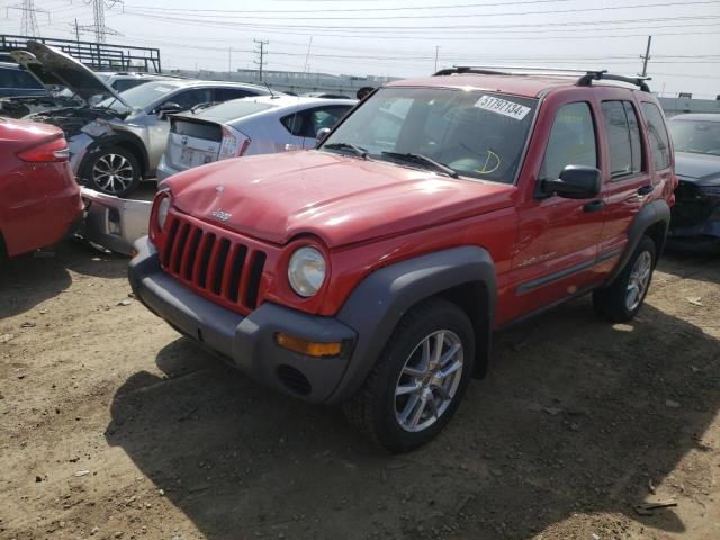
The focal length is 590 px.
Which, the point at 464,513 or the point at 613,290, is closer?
the point at 464,513

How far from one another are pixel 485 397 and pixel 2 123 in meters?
4.34

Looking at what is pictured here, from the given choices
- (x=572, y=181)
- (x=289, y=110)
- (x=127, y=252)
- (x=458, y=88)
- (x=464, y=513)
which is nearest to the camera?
(x=464, y=513)

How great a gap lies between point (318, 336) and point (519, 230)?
1458 mm

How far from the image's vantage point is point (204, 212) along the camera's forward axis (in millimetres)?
3090

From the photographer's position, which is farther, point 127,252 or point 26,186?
point 127,252

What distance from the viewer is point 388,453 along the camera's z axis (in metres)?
3.01

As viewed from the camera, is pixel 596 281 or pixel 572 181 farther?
pixel 596 281

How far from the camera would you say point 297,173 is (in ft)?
11.0

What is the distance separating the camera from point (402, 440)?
2959 mm

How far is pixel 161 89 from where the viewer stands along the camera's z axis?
933 cm

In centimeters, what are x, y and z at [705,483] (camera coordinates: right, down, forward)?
(180, 111, 306)

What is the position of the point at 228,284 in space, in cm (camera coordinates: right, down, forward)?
(-63, 7, 285)

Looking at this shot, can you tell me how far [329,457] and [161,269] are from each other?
1.39 m

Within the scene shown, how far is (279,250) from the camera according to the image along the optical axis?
105 inches

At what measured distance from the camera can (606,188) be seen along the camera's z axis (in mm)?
4047

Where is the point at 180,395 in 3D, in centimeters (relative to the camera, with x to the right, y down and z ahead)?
(-105, 73, 345)

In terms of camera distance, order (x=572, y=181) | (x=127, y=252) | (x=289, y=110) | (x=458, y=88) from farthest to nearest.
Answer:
(x=289, y=110) → (x=127, y=252) → (x=458, y=88) → (x=572, y=181)

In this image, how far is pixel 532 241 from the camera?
11.3 feet

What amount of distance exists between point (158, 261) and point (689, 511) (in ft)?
9.89

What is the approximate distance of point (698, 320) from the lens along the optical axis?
17.5 ft

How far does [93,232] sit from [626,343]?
495 cm

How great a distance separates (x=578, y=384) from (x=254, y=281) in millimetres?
2428
